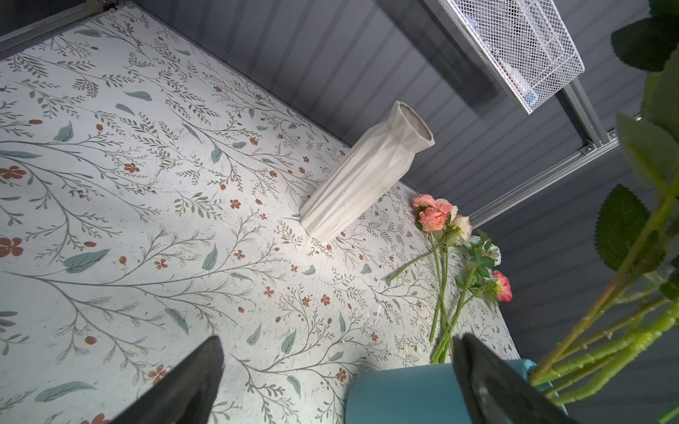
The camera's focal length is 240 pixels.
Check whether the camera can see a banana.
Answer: No
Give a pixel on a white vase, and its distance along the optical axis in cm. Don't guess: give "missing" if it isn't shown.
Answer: (361,179), 33 centimetres
